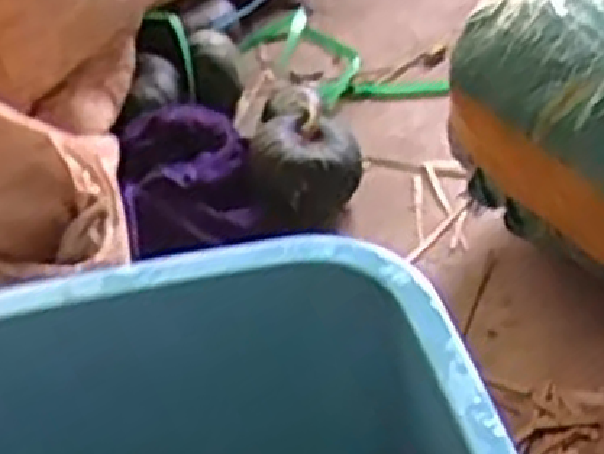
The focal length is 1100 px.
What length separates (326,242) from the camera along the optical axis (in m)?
0.639

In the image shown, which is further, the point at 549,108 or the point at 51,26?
the point at 51,26

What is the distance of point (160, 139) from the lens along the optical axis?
1.081 meters

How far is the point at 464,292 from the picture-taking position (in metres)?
1.046

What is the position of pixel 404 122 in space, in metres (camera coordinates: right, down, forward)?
(0.113, -0.112, 1.199)

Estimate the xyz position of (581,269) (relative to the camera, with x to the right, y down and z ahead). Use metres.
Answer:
(0.254, 0.037, 0.978)

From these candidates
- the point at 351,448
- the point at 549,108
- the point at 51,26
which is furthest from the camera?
the point at 51,26

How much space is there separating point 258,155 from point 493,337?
0.281 metres

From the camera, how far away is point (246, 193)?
106.6cm

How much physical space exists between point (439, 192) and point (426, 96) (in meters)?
0.141

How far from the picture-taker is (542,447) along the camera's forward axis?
884 mm

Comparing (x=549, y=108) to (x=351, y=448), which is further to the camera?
(x=549, y=108)

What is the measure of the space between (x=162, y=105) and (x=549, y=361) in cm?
45.1

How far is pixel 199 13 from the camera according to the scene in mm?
1272

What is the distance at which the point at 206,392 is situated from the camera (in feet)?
2.241

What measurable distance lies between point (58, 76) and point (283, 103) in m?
0.229

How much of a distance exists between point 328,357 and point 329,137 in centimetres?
45.9

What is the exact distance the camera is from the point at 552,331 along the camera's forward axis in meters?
0.981

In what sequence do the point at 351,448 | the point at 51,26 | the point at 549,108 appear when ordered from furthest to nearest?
1. the point at 51,26
2. the point at 549,108
3. the point at 351,448

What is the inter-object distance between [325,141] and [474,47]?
8.04 inches

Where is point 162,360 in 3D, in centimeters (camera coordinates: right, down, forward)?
(-8.1, 8.0, 67.2)

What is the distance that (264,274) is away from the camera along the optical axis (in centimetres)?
63.8
